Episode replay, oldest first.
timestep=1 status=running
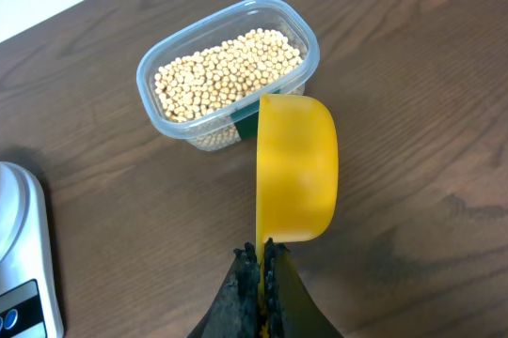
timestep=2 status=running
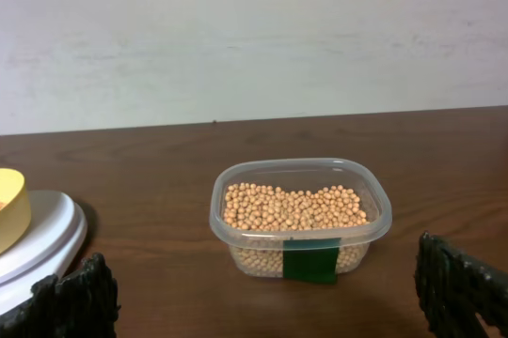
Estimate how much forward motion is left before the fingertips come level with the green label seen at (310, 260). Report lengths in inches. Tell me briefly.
The green label seen at (310, 260): 5.3 inches.
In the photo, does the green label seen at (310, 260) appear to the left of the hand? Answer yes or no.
No.
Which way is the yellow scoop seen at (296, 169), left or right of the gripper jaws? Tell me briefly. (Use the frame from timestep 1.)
I'd say right.
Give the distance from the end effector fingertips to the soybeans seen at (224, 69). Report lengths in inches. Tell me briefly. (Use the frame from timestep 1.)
The soybeans seen at (224, 69) are 9.3 inches away.
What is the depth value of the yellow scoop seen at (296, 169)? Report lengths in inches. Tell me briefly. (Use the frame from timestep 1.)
Roughly 4.0 inches from the viewpoint.
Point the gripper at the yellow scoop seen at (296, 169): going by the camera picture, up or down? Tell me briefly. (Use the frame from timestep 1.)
Shift up.
